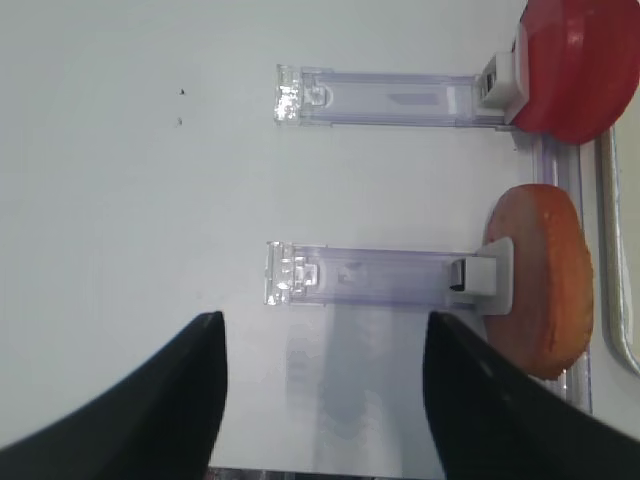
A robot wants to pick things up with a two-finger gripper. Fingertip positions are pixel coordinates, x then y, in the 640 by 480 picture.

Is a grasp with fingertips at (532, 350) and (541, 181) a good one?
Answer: No

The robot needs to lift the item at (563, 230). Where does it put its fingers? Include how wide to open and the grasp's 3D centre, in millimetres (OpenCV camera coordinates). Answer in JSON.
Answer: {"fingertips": [[468, 312], [602, 246]], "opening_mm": 70, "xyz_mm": [99, 28, 227]}

